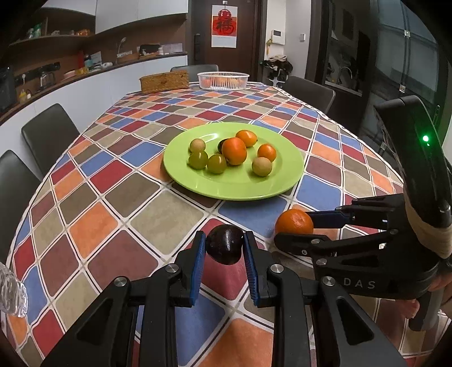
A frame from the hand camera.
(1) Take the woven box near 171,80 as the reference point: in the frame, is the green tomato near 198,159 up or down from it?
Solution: down
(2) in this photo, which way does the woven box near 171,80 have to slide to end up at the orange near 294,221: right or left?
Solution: right
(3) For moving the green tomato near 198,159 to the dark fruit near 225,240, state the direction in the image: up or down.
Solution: down
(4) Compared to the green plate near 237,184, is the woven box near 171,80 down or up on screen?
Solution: up
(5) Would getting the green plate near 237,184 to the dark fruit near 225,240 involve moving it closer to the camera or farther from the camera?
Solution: closer
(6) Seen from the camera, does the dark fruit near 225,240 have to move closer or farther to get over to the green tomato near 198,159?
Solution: farther
